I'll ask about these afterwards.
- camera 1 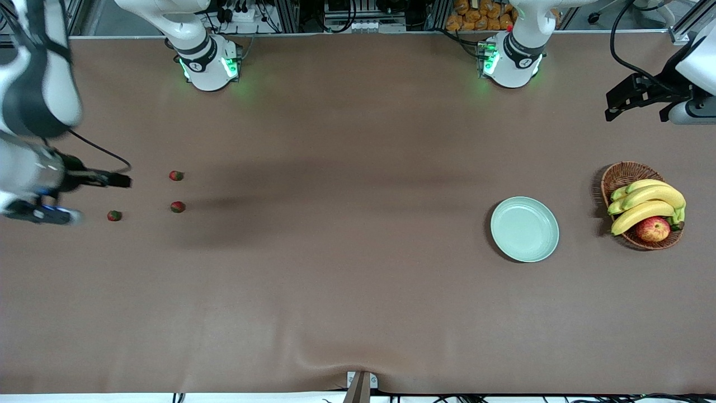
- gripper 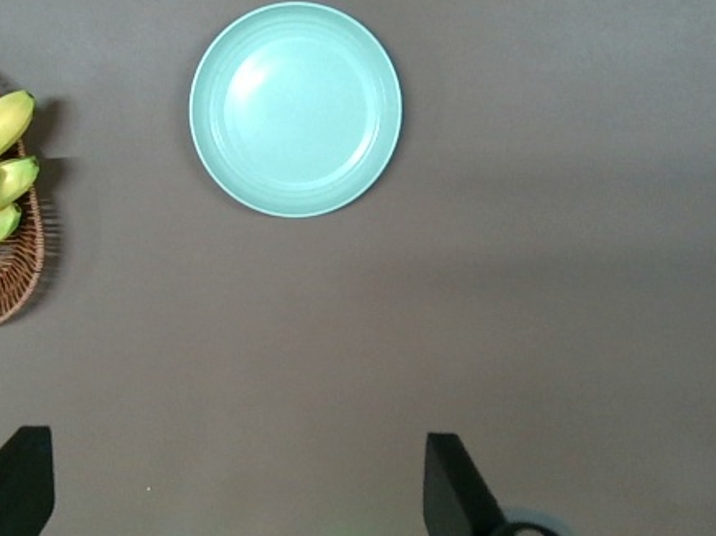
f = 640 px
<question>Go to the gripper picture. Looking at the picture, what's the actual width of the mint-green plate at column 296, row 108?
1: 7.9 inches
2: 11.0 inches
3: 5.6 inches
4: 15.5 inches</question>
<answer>1</answer>
